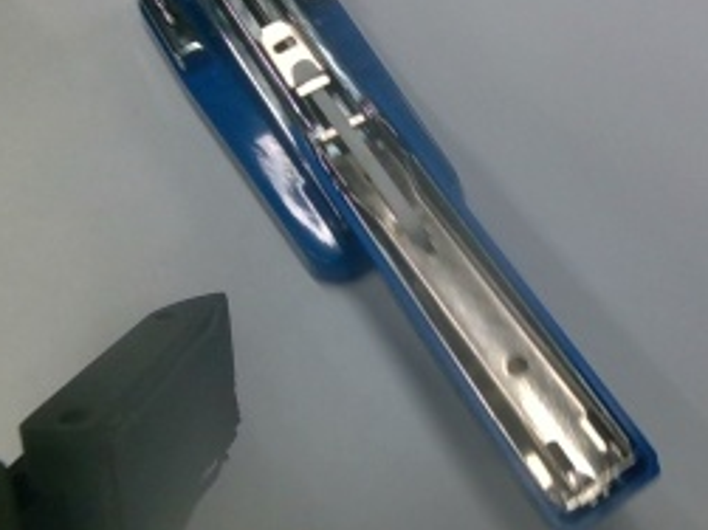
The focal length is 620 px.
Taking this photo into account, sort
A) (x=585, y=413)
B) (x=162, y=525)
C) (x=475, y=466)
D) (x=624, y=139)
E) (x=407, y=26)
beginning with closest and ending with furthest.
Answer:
(x=162, y=525) < (x=585, y=413) < (x=475, y=466) < (x=624, y=139) < (x=407, y=26)

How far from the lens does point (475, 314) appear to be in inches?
5.07

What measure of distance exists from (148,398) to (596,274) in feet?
0.412

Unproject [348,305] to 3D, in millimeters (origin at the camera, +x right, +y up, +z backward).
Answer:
(-1, -11, -168)

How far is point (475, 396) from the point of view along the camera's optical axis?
12.3 cm

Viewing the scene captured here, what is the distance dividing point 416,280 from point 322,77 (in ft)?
0.203

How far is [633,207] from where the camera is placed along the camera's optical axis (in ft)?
0.546

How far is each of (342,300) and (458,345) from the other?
0.161 ft

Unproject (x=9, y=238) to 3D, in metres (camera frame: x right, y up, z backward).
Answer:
(-0.101, 0.008, -0.195)

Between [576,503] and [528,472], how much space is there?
0.034 ft

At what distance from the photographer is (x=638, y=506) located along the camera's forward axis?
136mm

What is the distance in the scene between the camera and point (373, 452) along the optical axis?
151 millimetres

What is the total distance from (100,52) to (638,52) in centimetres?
17.8

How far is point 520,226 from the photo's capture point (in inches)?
6.67

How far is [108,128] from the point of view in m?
0.206

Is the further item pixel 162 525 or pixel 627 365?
pixel 627 365

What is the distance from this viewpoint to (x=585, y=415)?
117 mm

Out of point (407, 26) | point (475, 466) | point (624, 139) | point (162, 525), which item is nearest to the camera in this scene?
point (162, 525)

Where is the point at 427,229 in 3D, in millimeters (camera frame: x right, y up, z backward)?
(17, 8, -138)

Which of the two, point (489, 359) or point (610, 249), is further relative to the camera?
point (610, 249)

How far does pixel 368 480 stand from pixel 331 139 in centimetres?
8.4

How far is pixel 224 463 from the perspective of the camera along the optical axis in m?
0.157

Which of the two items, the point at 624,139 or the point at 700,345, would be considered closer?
the point at 700,345
